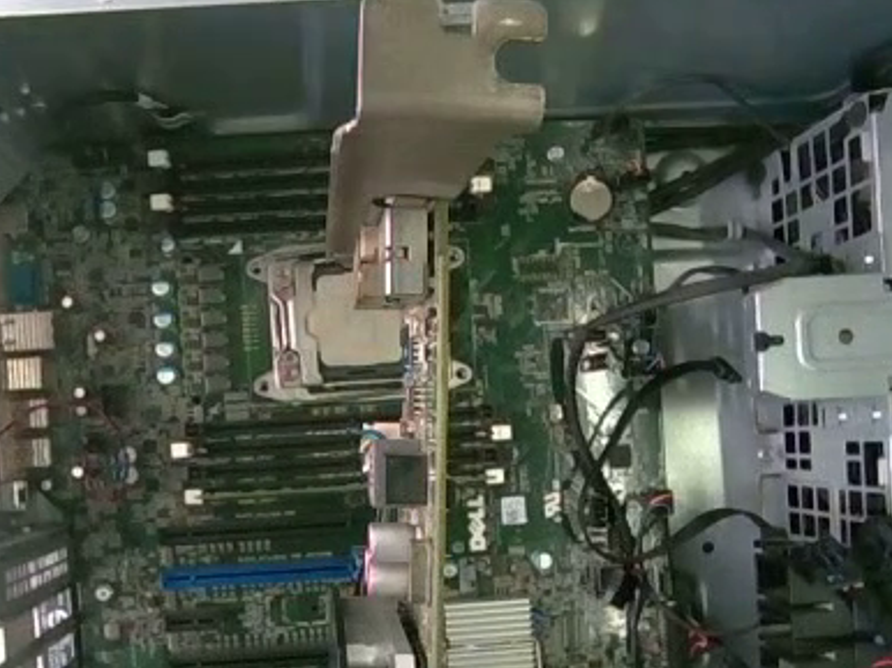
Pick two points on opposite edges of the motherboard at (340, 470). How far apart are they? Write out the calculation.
Real span ≈ 25.3 cm
Edges: (34, 481), (570, 462)
Span in the image = sqrt((570 - 34)^2 + (481 - 462)^2) = 536 px
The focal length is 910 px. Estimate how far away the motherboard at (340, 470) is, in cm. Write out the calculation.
Distance = focal length * real span / span in the image = 910 * 25.3 / 536 = 43.0 cm
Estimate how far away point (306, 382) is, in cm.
42.7
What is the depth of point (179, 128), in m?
0.42
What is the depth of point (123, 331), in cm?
43.0
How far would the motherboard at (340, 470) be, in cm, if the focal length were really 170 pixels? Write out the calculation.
Distance = focal length * real span / span in the image = 170 * 25.3 / 536 = 8.0 cm
